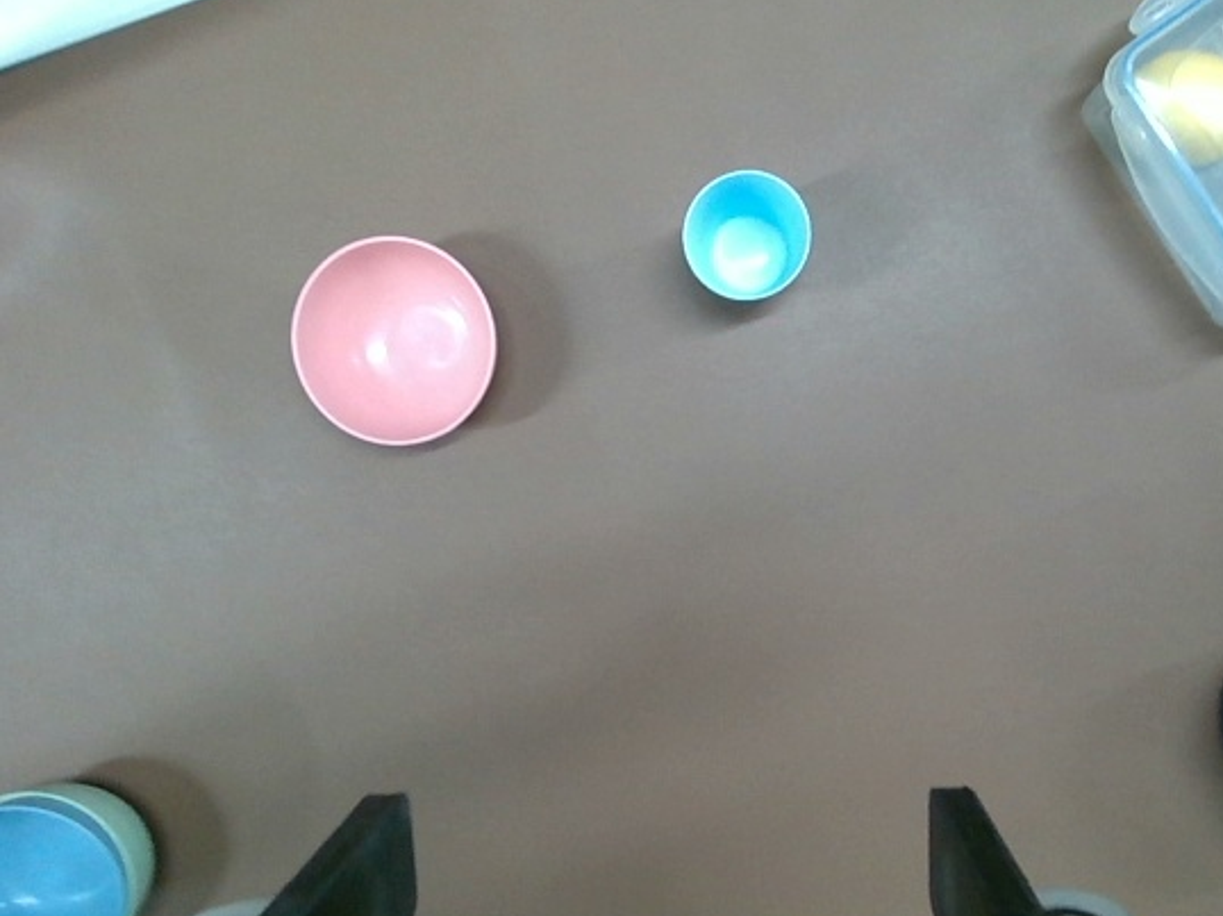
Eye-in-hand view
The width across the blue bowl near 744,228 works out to 8.0 cm.
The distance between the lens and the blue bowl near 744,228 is 58.8 cm.
